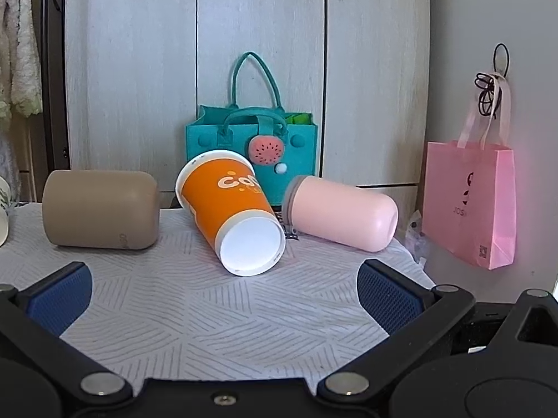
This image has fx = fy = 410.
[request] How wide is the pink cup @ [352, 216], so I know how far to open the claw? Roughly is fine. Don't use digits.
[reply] Six centimetres.
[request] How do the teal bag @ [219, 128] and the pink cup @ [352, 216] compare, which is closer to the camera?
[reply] The pink cup.
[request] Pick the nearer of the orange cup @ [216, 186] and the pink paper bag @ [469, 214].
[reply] The orange cup.
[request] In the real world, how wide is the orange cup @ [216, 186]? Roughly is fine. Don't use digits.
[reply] Seven centimetres.
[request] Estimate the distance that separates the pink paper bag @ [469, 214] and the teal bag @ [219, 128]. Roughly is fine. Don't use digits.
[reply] Sixty-one centimetres.
